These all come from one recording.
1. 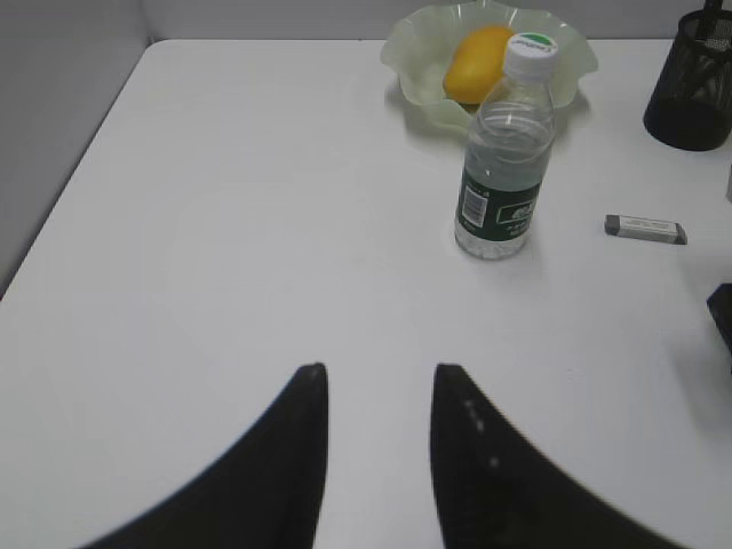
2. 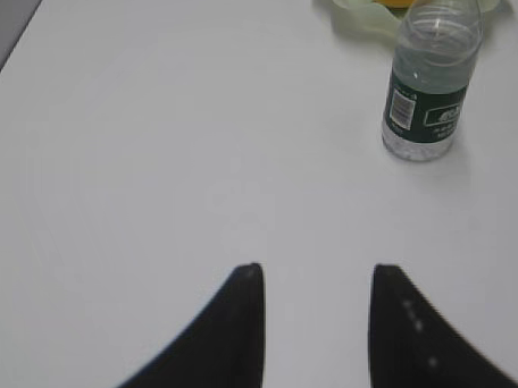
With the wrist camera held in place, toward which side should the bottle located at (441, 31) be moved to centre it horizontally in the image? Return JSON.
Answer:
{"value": "left"}
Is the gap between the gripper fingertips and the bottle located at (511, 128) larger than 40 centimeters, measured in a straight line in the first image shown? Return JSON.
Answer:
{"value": false}
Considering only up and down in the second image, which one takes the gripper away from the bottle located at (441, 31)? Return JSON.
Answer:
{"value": "down"}
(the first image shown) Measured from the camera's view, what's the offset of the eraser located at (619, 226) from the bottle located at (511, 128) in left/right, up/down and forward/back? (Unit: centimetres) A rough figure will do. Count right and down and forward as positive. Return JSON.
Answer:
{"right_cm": 11, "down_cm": 6, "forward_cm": 9}
